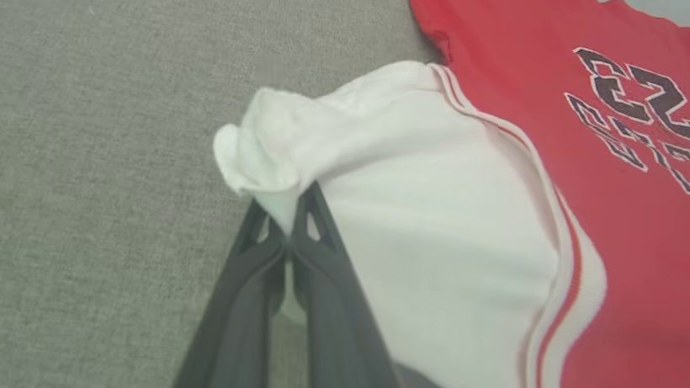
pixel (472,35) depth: 27.9 cm
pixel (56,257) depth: 14.7 cm
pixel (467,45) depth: 27.6 cm
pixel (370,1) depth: 29.2 cm
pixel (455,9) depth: 29.5 cm
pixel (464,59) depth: 26.3 cm
